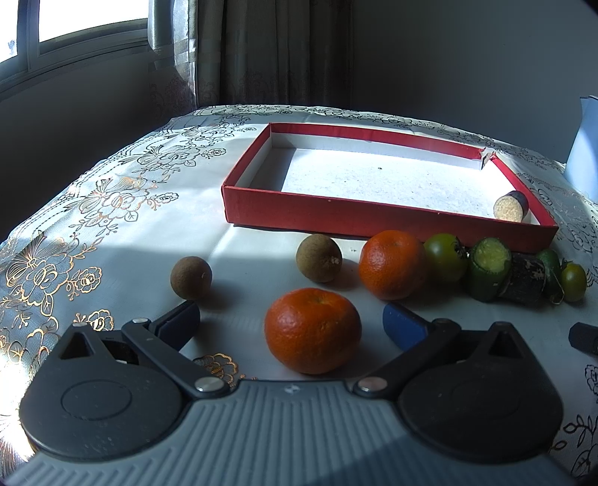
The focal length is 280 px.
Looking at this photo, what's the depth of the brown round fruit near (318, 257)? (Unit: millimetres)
around 168 millimetres
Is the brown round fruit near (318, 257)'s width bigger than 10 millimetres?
yes
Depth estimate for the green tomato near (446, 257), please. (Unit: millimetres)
around 156 millimetres
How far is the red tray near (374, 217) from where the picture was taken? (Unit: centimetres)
around 19.8 centimetres
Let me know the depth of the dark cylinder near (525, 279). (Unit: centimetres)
around 14.0 centimetres
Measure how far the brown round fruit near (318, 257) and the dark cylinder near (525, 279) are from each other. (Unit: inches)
around 5.8 inches
